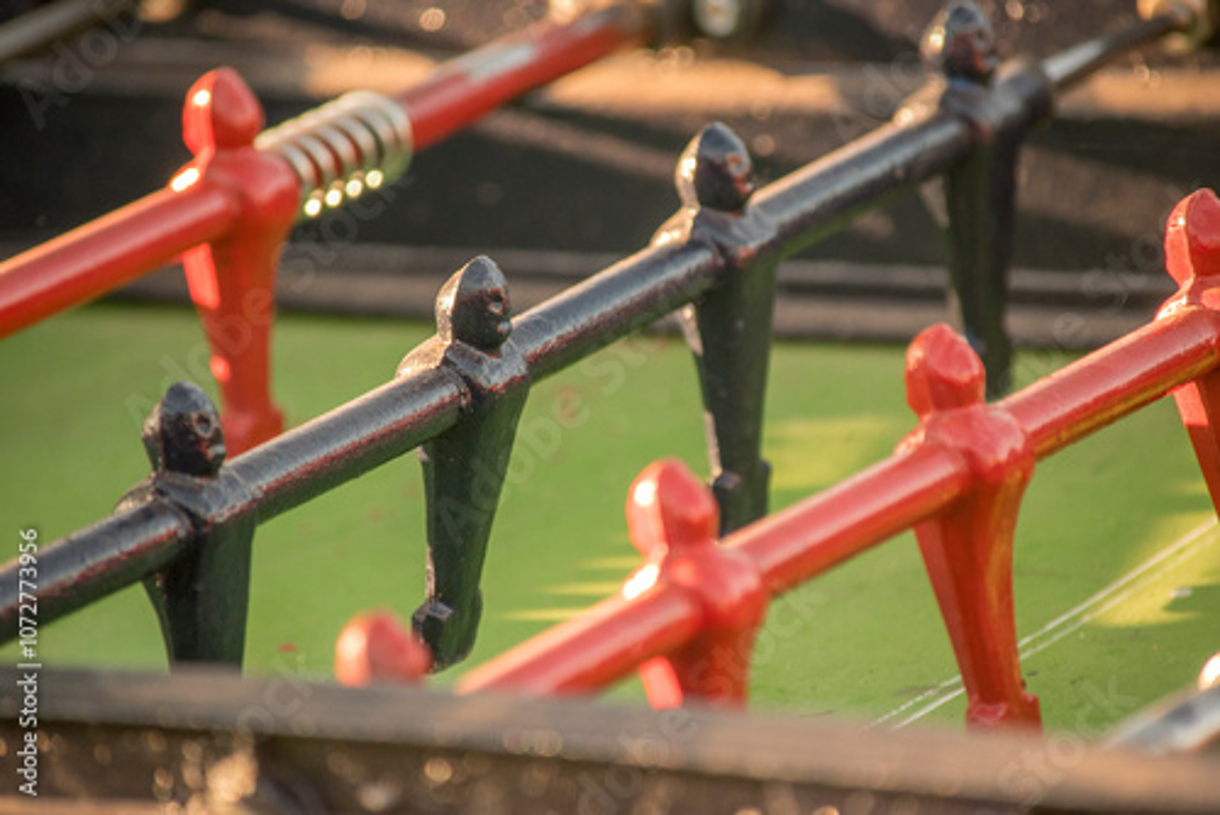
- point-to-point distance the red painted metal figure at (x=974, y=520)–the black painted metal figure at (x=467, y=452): 15 centimeters
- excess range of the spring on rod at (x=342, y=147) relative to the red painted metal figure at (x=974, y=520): 27 centimeters
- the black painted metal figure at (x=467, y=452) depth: 84 centimeters
